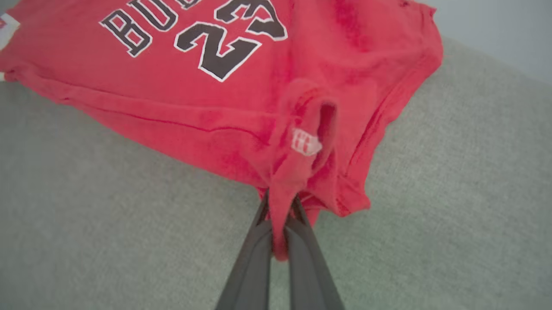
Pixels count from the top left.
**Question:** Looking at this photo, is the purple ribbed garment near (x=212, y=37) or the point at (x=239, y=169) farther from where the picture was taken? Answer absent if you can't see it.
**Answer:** absent

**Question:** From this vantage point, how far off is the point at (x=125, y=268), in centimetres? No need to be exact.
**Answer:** About 15cm

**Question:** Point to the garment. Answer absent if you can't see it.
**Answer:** (x=215, y=85)

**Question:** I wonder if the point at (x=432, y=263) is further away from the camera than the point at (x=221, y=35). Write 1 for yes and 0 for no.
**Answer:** 0

